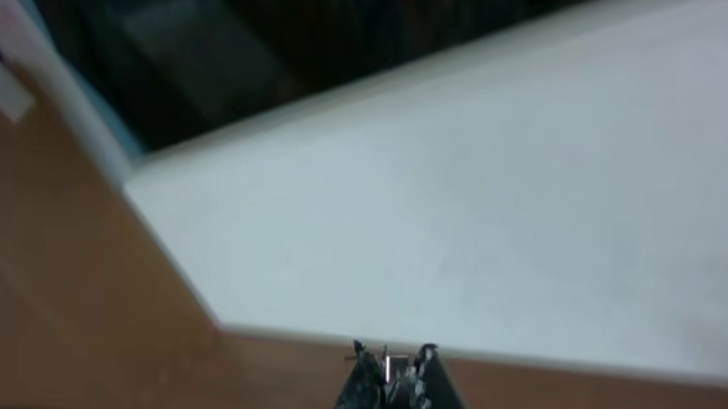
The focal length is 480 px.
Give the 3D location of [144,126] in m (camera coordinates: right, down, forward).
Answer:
(-0.403, -0.143, 0.908)

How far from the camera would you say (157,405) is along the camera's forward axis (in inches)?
34.64

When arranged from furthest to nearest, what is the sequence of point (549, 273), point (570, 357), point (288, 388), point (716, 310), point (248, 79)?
point (288, 388)
point (248, 79)
point (570, 357)
point (549, 273)
point (716, 310)

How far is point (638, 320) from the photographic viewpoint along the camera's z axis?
0.47 meters

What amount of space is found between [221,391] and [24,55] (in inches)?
26.30

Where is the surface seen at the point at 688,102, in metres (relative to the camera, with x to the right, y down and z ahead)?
(0.243, -0.076, 0.348)

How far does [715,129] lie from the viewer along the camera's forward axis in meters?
0.35

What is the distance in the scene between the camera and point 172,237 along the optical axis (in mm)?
944

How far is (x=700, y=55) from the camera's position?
33.0cm

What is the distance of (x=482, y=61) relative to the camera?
1.397 ft

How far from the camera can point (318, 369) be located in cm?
76.0

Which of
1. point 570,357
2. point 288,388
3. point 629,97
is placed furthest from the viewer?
point 288,388

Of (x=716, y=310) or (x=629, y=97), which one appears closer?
(x=629, y=97)

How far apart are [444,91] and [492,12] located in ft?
0.28

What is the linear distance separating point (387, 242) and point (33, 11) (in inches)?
29.53

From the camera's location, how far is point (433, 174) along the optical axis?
0.51 meters

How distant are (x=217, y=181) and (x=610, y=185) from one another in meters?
0.56

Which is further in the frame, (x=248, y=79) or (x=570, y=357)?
(x=248, y=79)

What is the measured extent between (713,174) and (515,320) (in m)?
0.28

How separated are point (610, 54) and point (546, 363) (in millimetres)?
374

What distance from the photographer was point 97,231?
2.976 feet

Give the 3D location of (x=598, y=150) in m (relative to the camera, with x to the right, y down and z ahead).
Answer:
(0.201, -0.046, 0.403)
